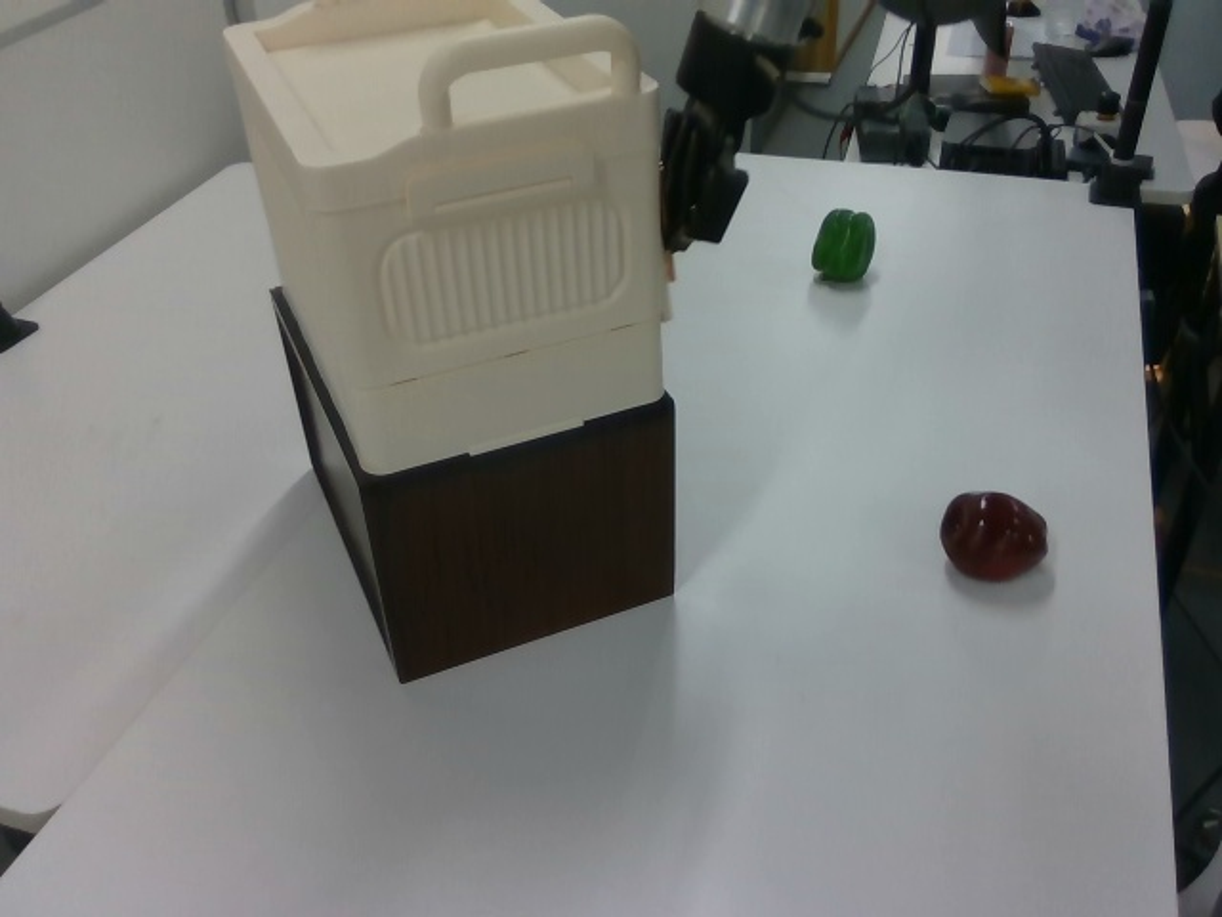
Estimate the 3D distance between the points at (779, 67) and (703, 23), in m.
0.067
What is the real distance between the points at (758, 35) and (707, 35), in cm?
3.6
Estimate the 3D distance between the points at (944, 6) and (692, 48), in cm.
19.1
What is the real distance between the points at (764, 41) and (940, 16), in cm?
13.6
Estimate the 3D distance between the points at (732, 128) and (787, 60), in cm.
6.0
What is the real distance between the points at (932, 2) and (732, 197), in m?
0.197
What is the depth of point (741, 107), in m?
0.821
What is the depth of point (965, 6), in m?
0.697
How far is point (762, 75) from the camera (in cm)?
81.2
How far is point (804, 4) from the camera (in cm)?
78.4
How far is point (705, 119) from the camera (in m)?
0.851
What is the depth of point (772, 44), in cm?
80.7
